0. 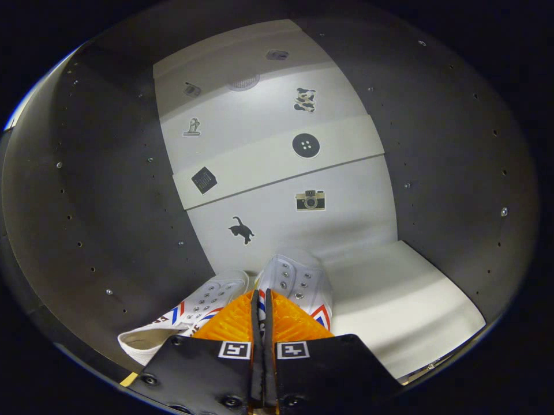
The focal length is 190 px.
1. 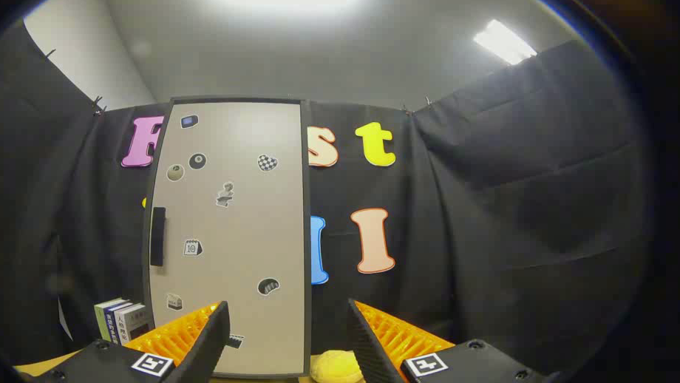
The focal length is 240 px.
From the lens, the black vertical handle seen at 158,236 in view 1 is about 0.39 meters away.
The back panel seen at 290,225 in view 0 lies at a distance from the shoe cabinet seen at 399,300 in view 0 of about 0.19 meters.
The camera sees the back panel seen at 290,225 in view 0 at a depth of 0.28 meters.
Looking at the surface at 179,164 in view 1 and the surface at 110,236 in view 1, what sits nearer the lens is the surface at 179,164 in view 1.
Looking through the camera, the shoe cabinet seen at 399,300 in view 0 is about 0.15 meters away.
